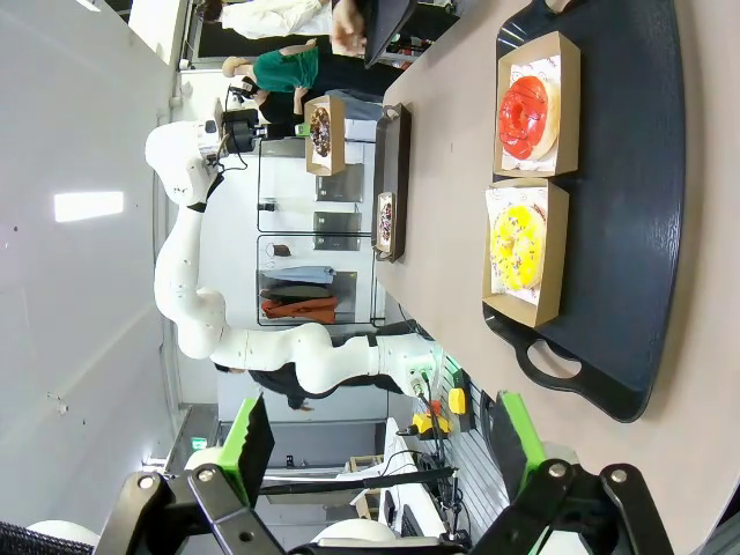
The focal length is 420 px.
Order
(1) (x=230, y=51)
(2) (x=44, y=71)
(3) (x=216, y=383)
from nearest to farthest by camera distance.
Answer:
(2) (x=44, y=71) < (1) (x=230, y=51) < (3) (x=216, y=383)

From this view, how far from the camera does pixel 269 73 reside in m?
2.604

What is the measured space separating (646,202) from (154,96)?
411.8 centimetres

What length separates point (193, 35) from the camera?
3732 mm

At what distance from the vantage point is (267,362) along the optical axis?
112.4cm

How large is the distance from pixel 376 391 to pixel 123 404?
2.844 meters

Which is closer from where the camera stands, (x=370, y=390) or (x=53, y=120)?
(x=53, y=120)

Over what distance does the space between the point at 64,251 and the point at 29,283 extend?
423 mm

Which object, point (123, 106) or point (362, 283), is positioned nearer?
point (123, 106)

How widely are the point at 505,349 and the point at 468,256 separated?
0.174 m

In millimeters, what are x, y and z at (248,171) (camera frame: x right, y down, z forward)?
(-1271, -1186, 4122)

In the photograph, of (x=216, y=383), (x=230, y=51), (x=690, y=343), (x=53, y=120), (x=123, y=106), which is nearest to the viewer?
(x=690, y=343)

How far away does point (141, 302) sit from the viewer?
3392mm

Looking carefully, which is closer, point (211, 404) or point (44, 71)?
point (44, 71)

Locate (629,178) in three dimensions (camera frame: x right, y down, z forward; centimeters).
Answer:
(21.4, -8.9, 29.4)

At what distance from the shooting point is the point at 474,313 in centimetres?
61.8

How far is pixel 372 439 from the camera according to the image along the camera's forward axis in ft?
16.121

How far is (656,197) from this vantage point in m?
0.266

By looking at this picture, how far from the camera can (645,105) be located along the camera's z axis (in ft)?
0.867

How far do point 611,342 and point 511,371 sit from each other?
195 mm

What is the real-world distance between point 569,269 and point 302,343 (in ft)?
2.854

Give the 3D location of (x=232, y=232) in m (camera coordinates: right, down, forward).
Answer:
(-1.434, -0.554, 4.196)

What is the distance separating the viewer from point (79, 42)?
1788mm
